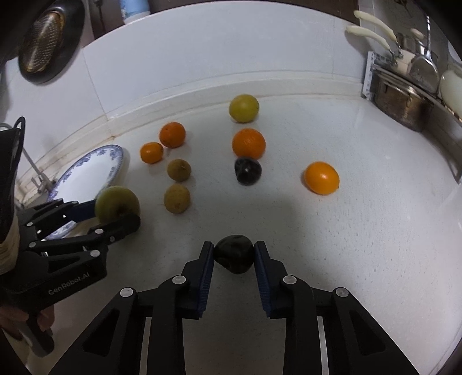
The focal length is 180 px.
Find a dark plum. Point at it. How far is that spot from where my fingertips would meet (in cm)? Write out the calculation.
Where the fingertips would meet: pixel (235, 247), depth ≈ 12.9 cm
Dark plum: pixel (234, 254), depth ≈ 10.9 cm
Ahead = object depth − fingertip depth = 10.9 − 12.9 = -2.0 cm
Right of the fingertips ≈ -0.1 cm
Down from the fingertips ≈ -0.1 cm
Total distance = √(ahead² + right² + down²) = √((-2.0)² + (-0.1)² + (-0.1)²) = 2.0 cm
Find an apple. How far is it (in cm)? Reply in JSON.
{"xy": [117, 202], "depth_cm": 14.1}
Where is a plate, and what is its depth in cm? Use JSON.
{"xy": [87, 176], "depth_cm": 24.2}
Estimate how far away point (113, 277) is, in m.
0.132
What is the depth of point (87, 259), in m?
0.074
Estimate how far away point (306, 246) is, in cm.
13.9
